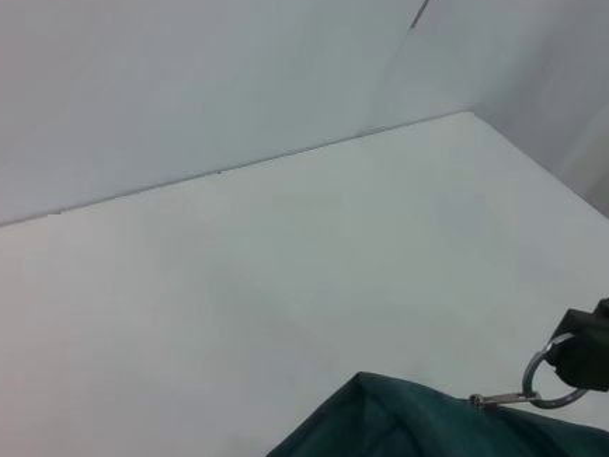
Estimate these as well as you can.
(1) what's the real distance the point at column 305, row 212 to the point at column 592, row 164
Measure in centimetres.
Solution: 98.6 centimetres
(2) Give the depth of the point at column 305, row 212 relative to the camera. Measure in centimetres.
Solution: 61.5 centimetres
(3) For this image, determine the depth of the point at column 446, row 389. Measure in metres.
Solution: 0.534 metres
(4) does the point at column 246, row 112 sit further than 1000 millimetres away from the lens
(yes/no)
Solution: no
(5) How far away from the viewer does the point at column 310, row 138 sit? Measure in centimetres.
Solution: 66.5 centimetres
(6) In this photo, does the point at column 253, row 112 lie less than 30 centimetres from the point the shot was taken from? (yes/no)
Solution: no
